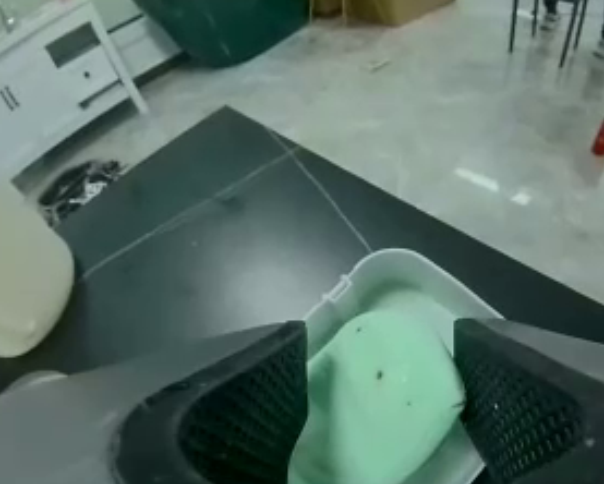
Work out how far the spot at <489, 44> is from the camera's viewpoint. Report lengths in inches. 62.0 inches
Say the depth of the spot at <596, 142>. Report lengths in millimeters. 949 millimeters
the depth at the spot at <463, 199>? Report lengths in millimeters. 1055 millimeters
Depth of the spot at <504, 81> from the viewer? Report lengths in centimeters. 134.6 centimeters
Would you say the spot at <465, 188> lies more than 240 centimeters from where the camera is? no
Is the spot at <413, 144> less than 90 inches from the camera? yes
